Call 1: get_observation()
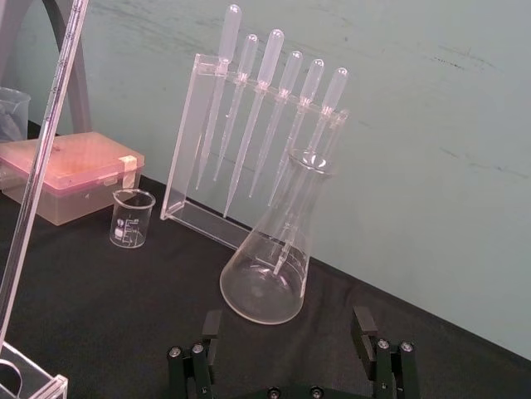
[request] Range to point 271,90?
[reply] 0.329 metres
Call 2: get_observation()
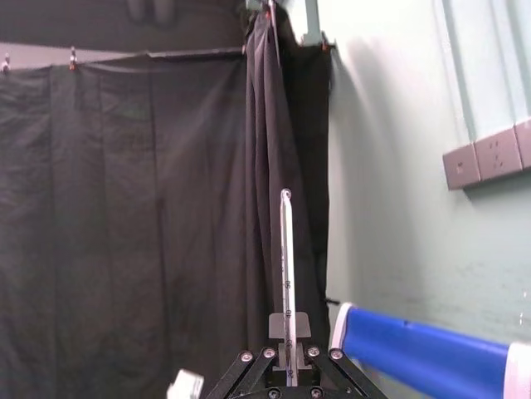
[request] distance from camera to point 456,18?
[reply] 0.765 metres
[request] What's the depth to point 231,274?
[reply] 1.179 metres
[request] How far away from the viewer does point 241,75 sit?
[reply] 1.325 metres
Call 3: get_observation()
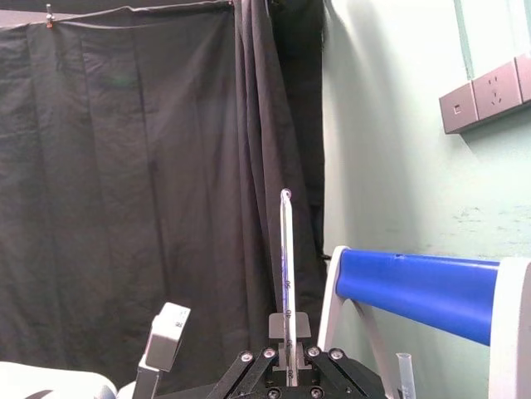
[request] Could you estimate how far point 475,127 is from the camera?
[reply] 0.695 metres
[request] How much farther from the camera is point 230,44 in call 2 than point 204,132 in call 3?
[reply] 1.626 metres
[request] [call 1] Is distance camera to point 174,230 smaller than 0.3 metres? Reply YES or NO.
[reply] NO
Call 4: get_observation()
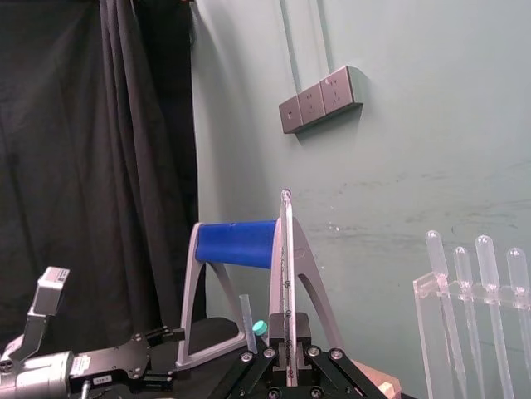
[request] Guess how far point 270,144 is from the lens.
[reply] 1.069 metres
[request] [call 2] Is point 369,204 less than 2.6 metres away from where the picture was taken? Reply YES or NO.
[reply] YES
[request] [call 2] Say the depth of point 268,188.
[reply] 1.022 metres
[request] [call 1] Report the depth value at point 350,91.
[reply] 0.581 metres
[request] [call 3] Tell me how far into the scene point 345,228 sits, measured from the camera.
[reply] 1.268 metres
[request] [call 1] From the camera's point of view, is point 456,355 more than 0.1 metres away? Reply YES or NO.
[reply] YES
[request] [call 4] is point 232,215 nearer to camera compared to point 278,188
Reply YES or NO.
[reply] NO
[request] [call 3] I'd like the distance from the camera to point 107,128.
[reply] 1.179 metres
